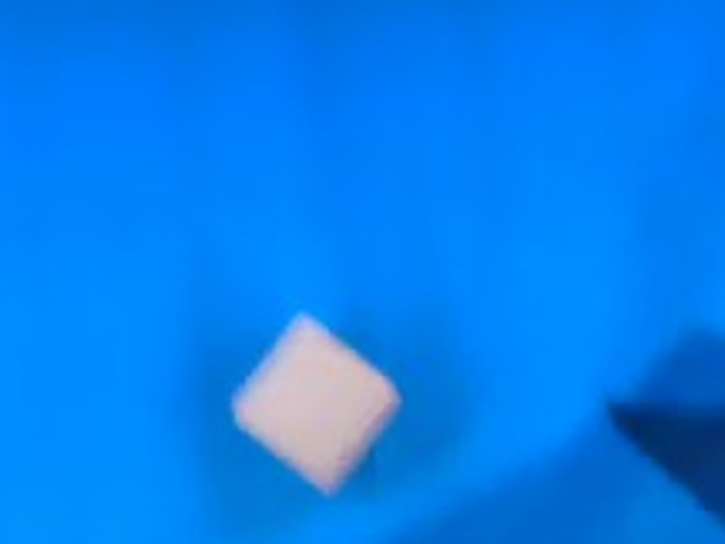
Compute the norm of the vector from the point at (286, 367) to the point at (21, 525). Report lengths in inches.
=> Just about 3 in.
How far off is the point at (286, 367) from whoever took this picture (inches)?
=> I'd say 14 in.
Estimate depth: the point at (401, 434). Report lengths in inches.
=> Somewhere near 14 in.
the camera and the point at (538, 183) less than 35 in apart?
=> yes
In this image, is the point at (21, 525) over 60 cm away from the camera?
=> no
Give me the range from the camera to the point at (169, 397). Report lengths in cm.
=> That's 36 cm.
